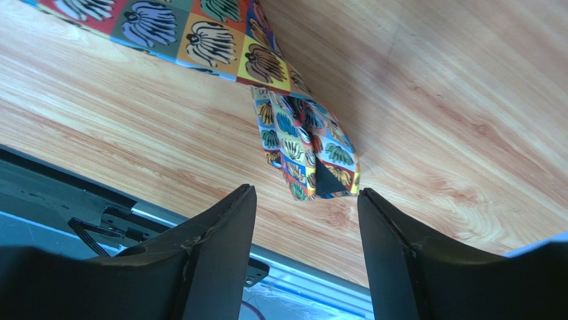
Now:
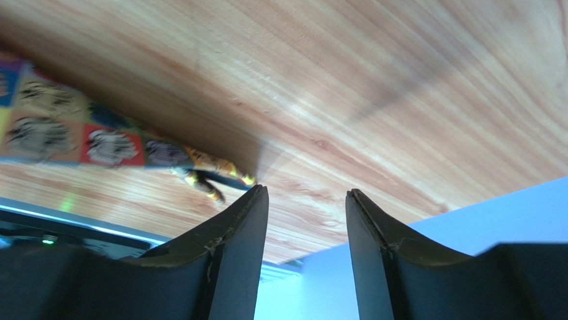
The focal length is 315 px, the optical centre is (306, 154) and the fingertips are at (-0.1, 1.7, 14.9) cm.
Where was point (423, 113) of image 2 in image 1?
out of view
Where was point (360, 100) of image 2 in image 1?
[535, 74]
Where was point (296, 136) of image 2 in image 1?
[459, 121]
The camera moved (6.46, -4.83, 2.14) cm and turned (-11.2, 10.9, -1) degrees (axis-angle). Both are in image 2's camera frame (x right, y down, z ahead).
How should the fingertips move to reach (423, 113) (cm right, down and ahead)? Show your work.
In image 1: out of view, so can't triangulate
Depth by eye ≈ 16.1 cm
Right of the camera = (x - centre x) · depth / focal length = (423 - 306) · 16.1 / 315 = 6.0 cm
Down from the camera = (y - centre y) · depth / focal length = (113 - 154) · 16.1 / 315 = -2.1 cm
From the fingertips = (right, down, depth) - fingertips = (6.0, -2.1, 16.1) - (-0.1, 1.7, 14.9) = (6.1, -3.8, 1.2) cm
Would the fingertips close on that exact spot? no
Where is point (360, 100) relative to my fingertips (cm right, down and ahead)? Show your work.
In image 1: (535, 74)
Lens distortion: small
Without the rotation = (535, 74) rotated by (11.2, -10.9, 1) degrees = (467, 21)
Shift in x = 467 - 360 = 107 px
Pixels from centre = 467 - 306 = 161 px
Depth = (focal length · move right - pixels from centre · move ahead) / shift = (315 · 6.46 - 161 · 2.14) / 107 = (2034.9 - 344.54) / 107 = 1690.36 / 107 = 15.8 cm
Right of the camera = (x - centre x) · depth / focal length = (360 - 306) · 15.8 / 315 = 2.7 cm
Down from the camera = (y - centre y) · depth / focal length = (100 - 154) · 15.8 / 315 = -2.7 cm
From the fingertips = (right, down, depth) - fingertips = (2.7, -2.7, 15.8) - (-0.1, 1.7, 14.9) = (2.8, -4.4, 0.9) cm
Would the fingertips close on that exact spot? no
